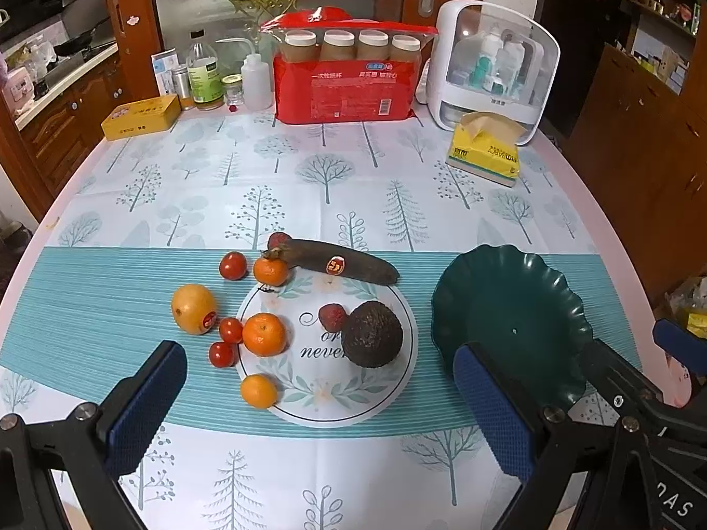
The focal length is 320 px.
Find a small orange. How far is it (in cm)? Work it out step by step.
Position in the image: (265, 334)
Endpoints: (264, 312), (264, 356)
Size in pixels = 356 - 312 = 44 px
Actual size: about 4.4 cm
Depth = focal length * actual size / size in pixels = 320 * 4.4 / 44 = 32.0 cm
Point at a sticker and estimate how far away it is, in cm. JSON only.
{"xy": [337, 263], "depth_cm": 36.5}
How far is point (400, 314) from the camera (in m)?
0.353
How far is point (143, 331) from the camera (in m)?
0.334
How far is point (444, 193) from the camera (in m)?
0.483
